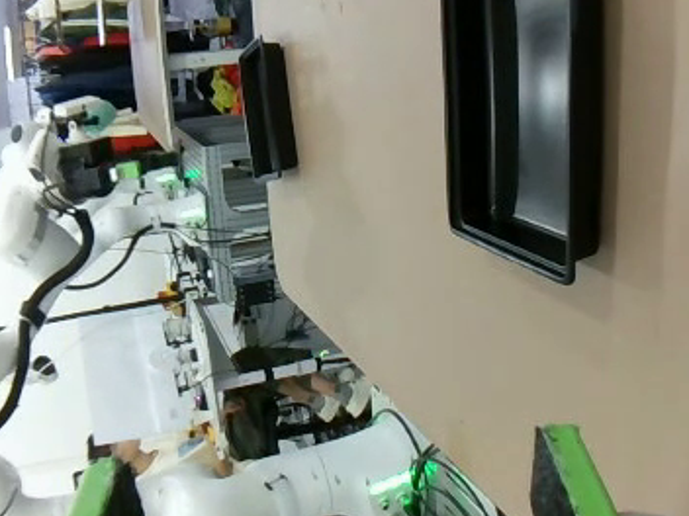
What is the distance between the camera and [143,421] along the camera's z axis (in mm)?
2484

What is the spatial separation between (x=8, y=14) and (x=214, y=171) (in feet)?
18.224

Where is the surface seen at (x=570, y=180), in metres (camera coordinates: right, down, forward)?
(0.117, -0.040, 0.354)

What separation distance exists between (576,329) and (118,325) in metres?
2.608

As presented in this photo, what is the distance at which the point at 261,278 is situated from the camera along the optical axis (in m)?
2.791

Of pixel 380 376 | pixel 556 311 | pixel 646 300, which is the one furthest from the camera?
pixel 380 376

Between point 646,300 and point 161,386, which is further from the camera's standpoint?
point 161,386

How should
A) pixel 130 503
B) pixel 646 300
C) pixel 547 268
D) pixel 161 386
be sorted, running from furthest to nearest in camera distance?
1. pixel 161 386
2. pixel 547 268
3. pixel 646 300
4. pixel 130 503

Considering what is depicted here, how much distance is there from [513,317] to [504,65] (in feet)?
0.569

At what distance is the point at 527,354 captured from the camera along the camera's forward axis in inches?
18.70

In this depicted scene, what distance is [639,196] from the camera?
34.8 centimetres

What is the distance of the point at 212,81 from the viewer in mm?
4251

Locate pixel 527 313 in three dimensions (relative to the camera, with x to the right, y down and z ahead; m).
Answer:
(0.123, 0.038, 0.467)

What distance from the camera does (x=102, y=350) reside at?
8.812 ft

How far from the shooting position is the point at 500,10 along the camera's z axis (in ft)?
1.414

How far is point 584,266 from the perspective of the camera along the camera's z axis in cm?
40.2

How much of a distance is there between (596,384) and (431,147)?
0.240 metres

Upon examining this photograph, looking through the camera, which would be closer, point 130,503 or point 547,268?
point 130,503

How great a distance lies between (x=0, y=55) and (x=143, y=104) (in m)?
4.881

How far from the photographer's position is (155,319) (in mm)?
2844

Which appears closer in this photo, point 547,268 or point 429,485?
point 547,268

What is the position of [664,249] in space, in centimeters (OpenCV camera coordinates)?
(16.2, -0.5, 33.5)

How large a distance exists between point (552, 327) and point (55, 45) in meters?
3.804
